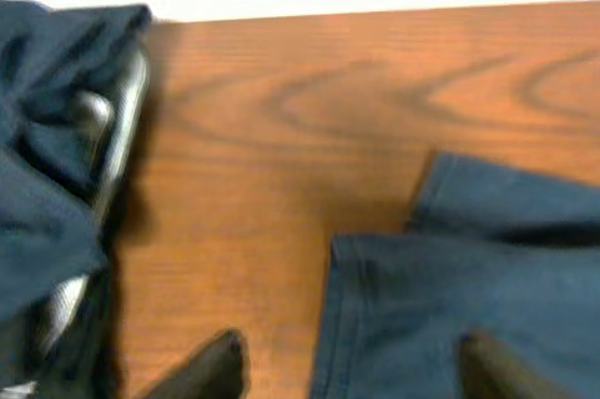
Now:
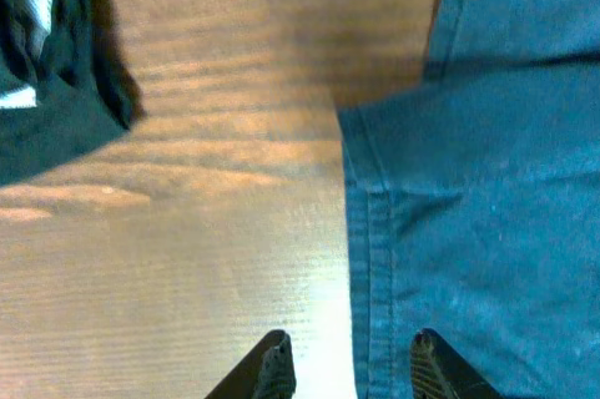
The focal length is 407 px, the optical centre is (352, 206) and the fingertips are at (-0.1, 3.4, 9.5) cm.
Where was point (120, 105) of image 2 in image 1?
[107, 395]
